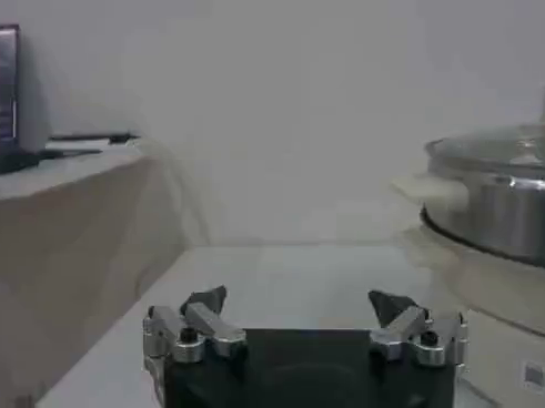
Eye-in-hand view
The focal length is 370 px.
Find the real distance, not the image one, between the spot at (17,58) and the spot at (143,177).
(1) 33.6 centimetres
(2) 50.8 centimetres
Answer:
1
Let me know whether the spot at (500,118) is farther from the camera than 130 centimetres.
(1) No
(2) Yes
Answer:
1
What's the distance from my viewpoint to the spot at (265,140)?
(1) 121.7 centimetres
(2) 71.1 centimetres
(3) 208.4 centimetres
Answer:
2
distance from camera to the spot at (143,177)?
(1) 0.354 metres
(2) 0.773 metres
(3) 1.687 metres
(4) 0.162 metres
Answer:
2
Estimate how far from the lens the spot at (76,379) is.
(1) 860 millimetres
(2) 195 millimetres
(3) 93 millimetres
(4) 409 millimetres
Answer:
4
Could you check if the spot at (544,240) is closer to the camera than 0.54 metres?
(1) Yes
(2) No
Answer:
1
